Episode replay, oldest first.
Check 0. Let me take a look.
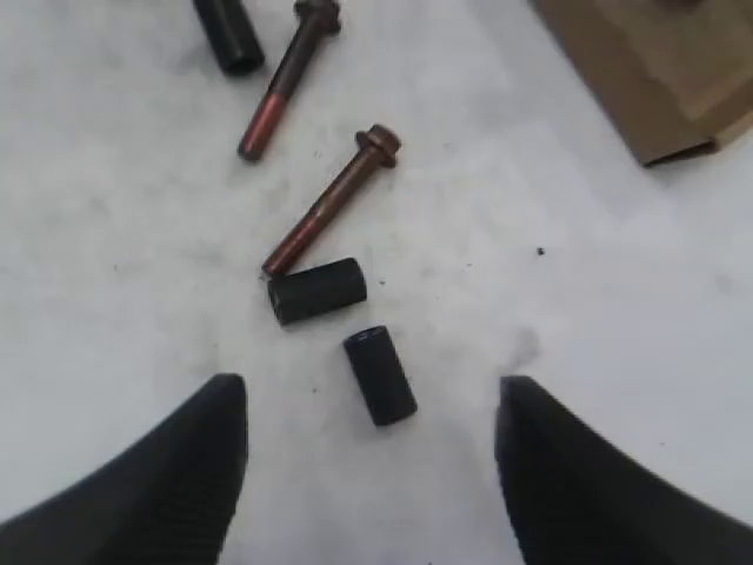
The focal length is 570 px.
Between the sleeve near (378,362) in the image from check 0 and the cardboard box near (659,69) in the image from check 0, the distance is 200 mm.
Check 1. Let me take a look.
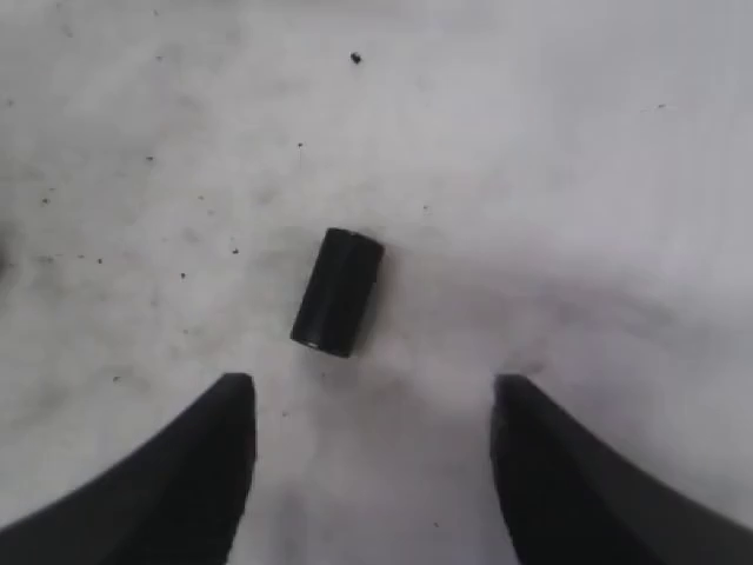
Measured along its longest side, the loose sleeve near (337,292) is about 35 mm.
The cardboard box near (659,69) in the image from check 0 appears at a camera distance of 284 mm.
